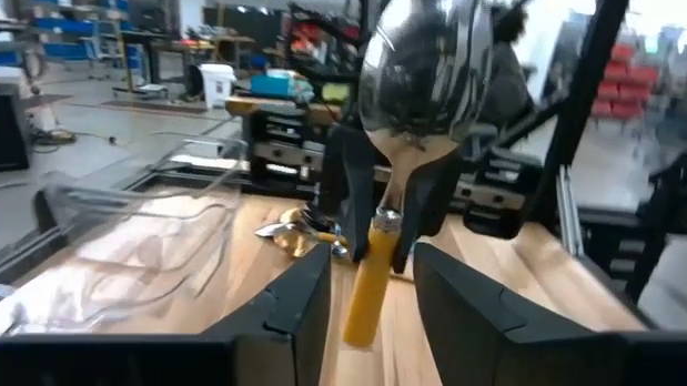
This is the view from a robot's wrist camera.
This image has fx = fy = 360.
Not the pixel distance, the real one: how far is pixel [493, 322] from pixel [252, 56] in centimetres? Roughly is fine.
About 522cm.
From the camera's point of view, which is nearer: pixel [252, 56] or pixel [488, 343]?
Pixel [488, 343].
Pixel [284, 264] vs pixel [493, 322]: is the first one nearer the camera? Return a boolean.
False
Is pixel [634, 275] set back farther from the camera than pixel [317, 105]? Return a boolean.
False
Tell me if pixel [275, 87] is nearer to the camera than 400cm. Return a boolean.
True
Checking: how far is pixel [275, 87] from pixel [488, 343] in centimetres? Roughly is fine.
About 191cm.
